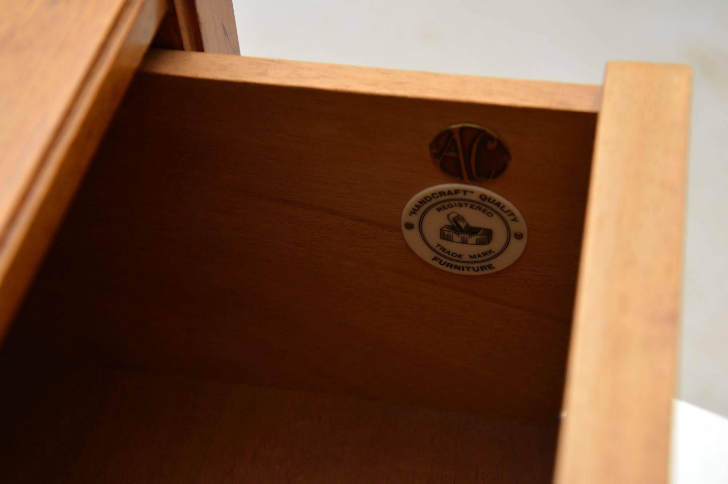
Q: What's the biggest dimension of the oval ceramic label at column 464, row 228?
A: 1.6 inches
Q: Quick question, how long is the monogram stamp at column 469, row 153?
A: 0.9 inches
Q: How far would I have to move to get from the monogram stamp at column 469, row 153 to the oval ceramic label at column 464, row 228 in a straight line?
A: 1.2 inches
